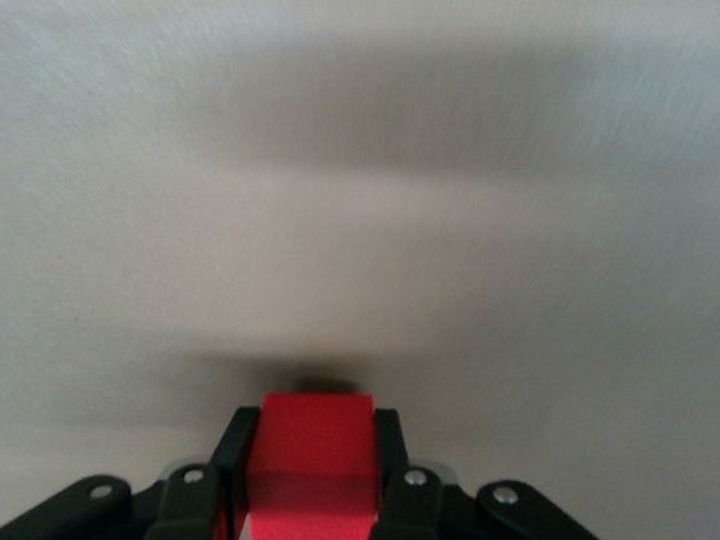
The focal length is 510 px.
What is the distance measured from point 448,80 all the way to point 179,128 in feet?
0.229

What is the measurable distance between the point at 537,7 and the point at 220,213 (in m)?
0.095

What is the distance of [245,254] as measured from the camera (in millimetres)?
142

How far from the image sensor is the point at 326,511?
131 mm

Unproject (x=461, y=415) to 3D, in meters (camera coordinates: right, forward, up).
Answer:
(0.032, 0.163, -0.046)

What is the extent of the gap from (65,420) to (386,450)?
4.15 inches

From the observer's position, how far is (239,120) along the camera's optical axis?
0.129 meters

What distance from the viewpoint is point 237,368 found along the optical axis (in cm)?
15.6

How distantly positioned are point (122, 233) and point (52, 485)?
101 millimetres

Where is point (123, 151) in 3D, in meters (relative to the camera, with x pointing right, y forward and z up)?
(-0.062, 0.131, 0.031)

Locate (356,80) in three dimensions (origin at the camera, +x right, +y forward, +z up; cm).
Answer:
(-0.1, 12.6, 4.7)

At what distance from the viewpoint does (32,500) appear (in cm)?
17.5

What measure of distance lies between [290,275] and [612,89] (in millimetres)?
97

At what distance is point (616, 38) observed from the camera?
0.406 feet

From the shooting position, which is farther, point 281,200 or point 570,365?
point 570,365

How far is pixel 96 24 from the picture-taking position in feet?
0.393

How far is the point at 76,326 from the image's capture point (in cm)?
14.9

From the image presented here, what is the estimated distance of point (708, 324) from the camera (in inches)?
6.01

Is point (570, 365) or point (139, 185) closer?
point (139, 185)
